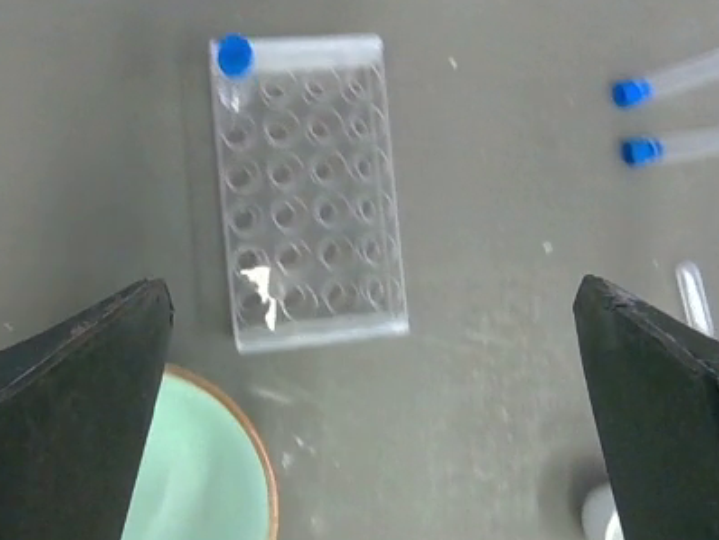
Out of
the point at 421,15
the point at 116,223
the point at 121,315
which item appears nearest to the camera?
the point at 121,315

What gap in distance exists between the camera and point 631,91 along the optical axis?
361 millimetres

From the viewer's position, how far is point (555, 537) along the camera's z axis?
1.213 ft

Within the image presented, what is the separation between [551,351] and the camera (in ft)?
1.203

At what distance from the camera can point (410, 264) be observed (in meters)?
0.351

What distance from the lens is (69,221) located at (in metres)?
0.318

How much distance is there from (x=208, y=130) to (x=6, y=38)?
98mm

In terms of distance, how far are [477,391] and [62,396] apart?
0.280 meters

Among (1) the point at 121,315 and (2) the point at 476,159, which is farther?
(2) the point at 476,159

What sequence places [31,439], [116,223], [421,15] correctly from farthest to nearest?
[421,15] → [116,223] → [31,439]

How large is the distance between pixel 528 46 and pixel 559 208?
8.7cm

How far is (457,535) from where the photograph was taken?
35.9 centimetres

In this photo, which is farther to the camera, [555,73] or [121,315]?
[555,73]

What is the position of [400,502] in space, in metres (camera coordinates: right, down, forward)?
(0.020, 0.112, 0.352)

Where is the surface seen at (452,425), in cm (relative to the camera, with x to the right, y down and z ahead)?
(4.6, 7.6, 35.7)

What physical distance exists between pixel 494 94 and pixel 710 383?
0.288 metres

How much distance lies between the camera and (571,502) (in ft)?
1.217

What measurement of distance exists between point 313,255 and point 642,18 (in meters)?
0.223

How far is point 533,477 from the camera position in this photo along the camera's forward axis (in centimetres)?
36.6

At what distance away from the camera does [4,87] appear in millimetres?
310

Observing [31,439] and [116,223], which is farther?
[116,223]

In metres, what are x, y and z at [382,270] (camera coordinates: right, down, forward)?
(0.011, -0.001, 0.338)

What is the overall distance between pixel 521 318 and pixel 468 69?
0.130 m
